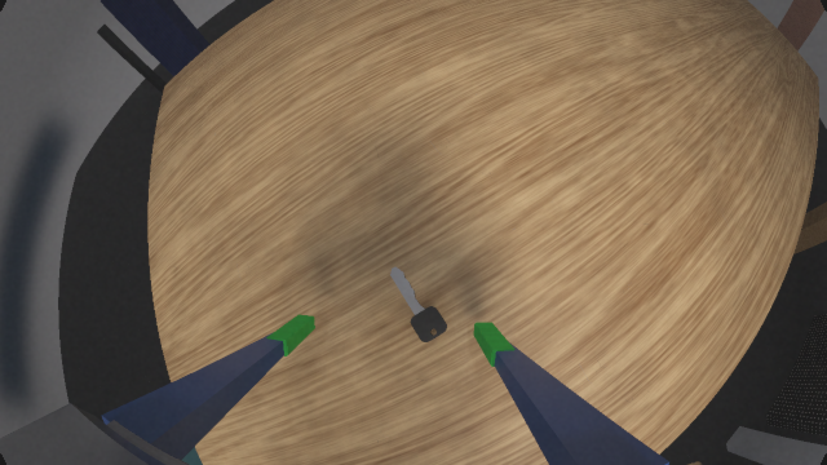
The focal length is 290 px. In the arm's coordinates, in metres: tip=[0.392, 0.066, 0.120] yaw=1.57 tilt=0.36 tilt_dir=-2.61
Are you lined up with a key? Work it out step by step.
Key: at (421, 314)
Where the gripper would land: (405, 327)
Gap right in the picture ≈ 0.011 m
Gap up in the picture ≈ 0.009 m
Picture right, in the arm's axes = (cos(yaw), sin(yaw)) = (cos(1.57), sin(1.57)) = (0.001, 1.000)
Picture up, in the arm's axes = (-sin(yaw), cos(yaw)) = (-1.000, 0.001)
Move = gap right × picture right + gap up × picture up = 0.011 × (0.001, 1.000) + 0.009 × (-1.000, 0.001) = (-0.009, 0.011) m
Goal = tip + move = (0.392, 0.066) + (-0.009, 0.011) = (0.383, 0.077) m
Length of the move = √((-0.009)² + 0.011²) = 0.014 m
Lined up (within 0.02 m)? 0.014 < 0.02, so yes
